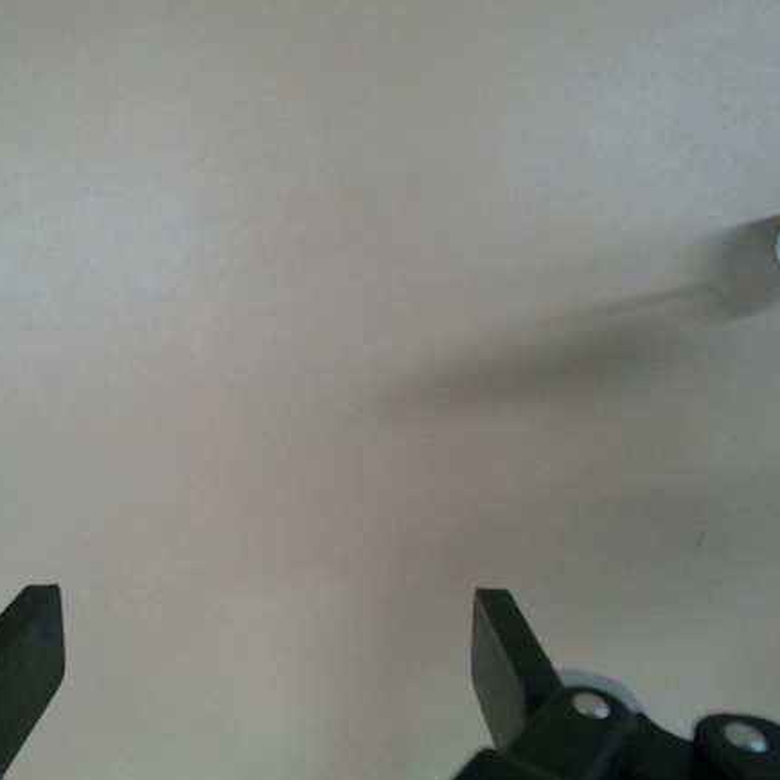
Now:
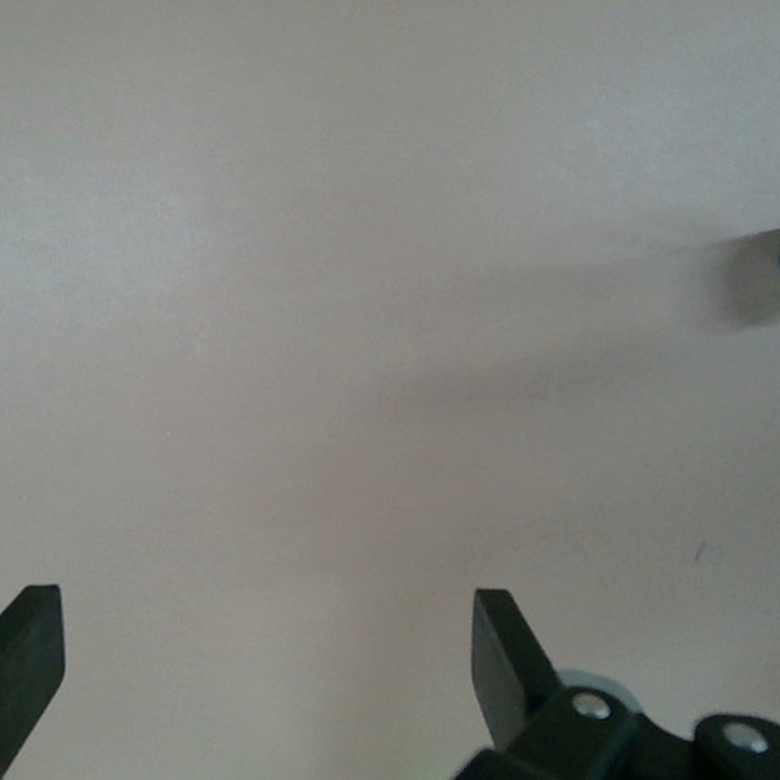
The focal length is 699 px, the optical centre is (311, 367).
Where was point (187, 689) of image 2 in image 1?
[190, 687]
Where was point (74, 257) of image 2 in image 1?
[70, 258]
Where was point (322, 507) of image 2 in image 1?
[322, 503]
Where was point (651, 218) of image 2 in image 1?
[645, 209]
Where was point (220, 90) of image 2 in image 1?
[212, 89]
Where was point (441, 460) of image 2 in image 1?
[439, 455]
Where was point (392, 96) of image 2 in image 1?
[384, 91]
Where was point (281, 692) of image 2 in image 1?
[284, 689]
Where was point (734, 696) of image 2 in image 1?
[733, 691]
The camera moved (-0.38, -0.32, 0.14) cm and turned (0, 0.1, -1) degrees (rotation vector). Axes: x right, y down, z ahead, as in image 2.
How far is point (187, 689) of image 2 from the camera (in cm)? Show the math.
Match in image 1: (190, 687)
Lens distortion: small
With the camera's turn undone = (190, 687) rotated by (0, -0.1, 1) degrees = (183, 685)
Parallax in x = 183 - 187 = -4 px, too small to triangulate
Depth ≈ 65.6 cm
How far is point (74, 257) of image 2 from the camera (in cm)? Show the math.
Match in image 1: (70, 258)
Lens distortion: small
With the camera's turn undone = (70, 258) rotated by (0, -0.1, 1) degrees = (71, 254)
Parallax in x = 71 - 74 = -3 px, too small to triangulate
Depth ≈ 59.3 cm
